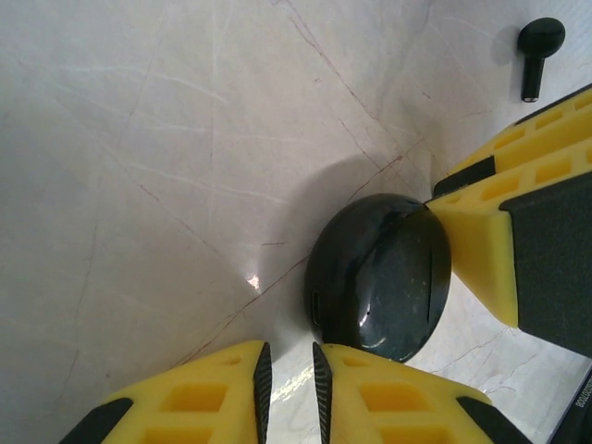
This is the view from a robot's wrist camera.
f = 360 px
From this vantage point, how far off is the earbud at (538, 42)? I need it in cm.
About 14.6 cm.
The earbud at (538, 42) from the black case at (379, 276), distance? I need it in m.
About 0.131 m.
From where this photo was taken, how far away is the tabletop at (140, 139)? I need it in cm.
About 6.7 cm.
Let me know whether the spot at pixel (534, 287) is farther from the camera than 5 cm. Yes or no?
Yes.
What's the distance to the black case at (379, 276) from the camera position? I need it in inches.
About 3.4 in.
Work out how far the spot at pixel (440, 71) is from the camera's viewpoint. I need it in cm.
About 12.1 cm.
